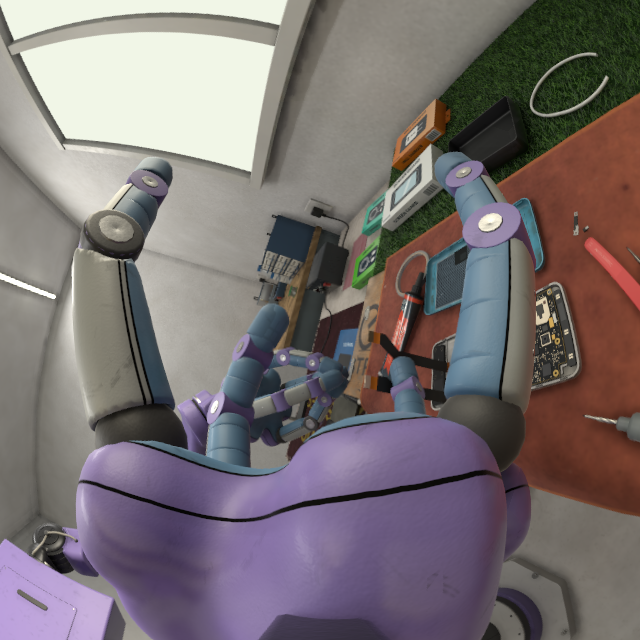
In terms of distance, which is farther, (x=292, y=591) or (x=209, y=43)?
(x=209, y=43)

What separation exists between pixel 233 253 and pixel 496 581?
1.71 m

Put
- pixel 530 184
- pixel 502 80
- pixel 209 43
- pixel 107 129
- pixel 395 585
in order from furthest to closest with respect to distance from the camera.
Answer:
pixel 107 129 → pixel 209 43 → pixel 502 80 → pixel 530 184 → pixel 395 585

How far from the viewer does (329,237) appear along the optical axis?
3.563ft

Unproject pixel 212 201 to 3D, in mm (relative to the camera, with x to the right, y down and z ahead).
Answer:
(-447, -493, 1030)

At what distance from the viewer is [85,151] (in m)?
0.70

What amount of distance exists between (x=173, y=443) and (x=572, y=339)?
209 millimetres

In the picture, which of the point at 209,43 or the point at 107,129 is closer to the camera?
the point at 209,43

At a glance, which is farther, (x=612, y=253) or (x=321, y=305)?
(x=321, y=305)

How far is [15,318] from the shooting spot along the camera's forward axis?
42.19 inches

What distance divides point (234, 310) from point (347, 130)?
165.0 cm

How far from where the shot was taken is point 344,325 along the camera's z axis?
0.73 metres

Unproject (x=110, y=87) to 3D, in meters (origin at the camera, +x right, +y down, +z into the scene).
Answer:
(-0.579, -0.643, 0.417)

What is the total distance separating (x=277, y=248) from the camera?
102.5 cm

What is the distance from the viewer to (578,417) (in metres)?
0.11

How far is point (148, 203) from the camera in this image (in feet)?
0.28

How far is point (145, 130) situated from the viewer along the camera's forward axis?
61.2 cm

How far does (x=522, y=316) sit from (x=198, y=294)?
212.3cm

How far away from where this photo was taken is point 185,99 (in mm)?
501

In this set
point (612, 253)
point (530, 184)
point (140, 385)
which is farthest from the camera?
point (530, 184)

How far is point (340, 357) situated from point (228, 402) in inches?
19.52

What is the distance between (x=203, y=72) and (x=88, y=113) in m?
0.50

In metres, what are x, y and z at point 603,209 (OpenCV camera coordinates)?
(0.199, -0.077, 0.111)
